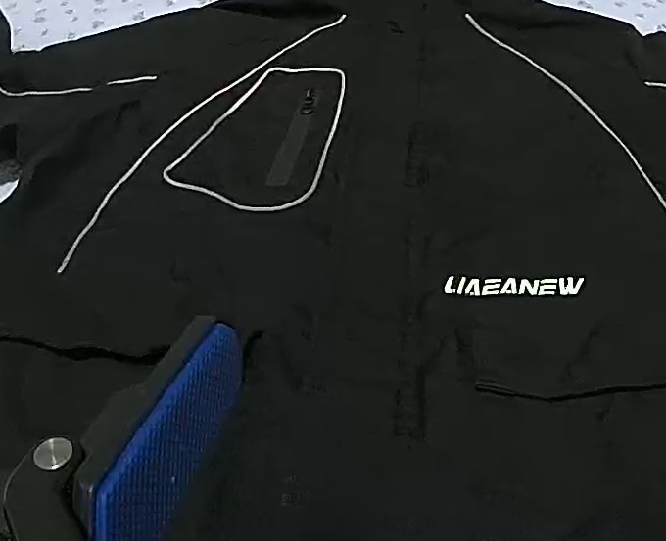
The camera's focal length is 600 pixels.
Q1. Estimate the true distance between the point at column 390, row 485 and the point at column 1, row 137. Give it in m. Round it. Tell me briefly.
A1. Around 0.37 m.

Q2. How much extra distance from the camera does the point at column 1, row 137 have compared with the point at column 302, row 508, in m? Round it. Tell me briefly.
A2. Roughly 0.17 m.

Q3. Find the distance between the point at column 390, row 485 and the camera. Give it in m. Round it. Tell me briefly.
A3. 0.25 m, roughly.

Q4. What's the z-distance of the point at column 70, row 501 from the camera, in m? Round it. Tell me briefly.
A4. The point at column 70, row 501 sits about 0.07 m away.

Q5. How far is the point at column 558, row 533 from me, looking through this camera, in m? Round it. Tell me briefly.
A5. It's about 0.22 m away.

